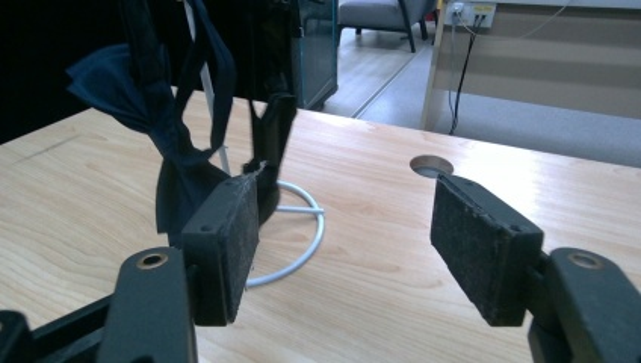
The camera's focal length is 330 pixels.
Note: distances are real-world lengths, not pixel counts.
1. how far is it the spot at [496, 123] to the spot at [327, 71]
3.4 feet
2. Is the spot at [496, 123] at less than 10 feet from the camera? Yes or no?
Yes
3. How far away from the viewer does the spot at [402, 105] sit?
6.8 feet
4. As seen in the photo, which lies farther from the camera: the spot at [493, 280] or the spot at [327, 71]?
The spot at [327, 71]
